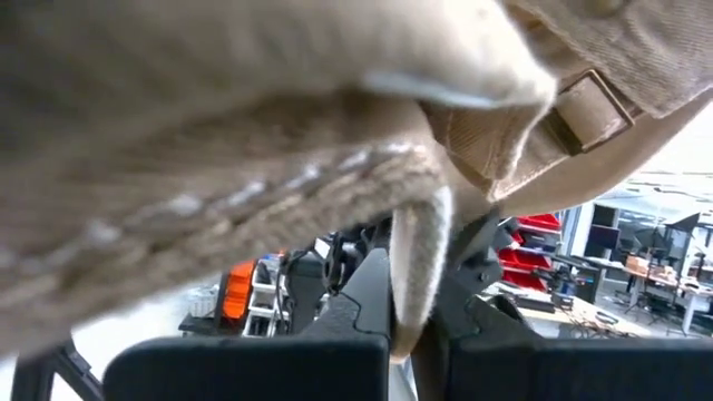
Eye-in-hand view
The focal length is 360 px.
Checking: how far is the point at <663, 283> from my camera right now? Answer in metres. Round it. Answer in JSON. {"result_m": 5.1}
Depth order question: does the point at <705, 269> come after the point at <456, 350> going away from the camera? Answer in JSON. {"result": true}
Depth order question: does the point at <654, 218> come after the point at <364, 310> going away from the camera? Answer in JSON. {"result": true}
How far does the camera sit from the point at <587, 266>? Answer in metres. Round it. Answer in JSON. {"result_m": 4.9}
Not the pixel distance, the real one: how far is the point at <654, 218> from the point at <380, 284>? Answer in metres. Round it. Answer in JSON. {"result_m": 6.6}
